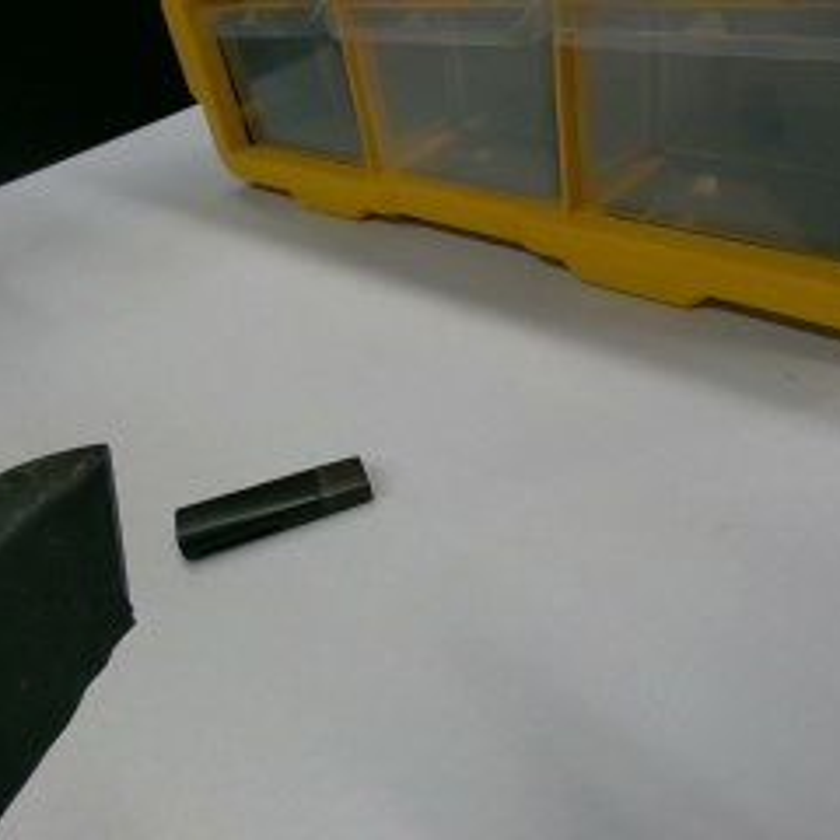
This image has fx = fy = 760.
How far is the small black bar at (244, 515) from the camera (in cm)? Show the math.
True span ≈ 5.9 cm
Endpoints: (177, 538), (366, 475)
Span in the image = √((366 - 177)² + (538 - 475)²) = 199 px
Depth = focal length · true span / span in the image = 760 · 5.9 / 199 = 22.5 cm
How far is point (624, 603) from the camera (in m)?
0.190
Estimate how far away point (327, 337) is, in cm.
31.6
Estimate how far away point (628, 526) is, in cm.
20.9
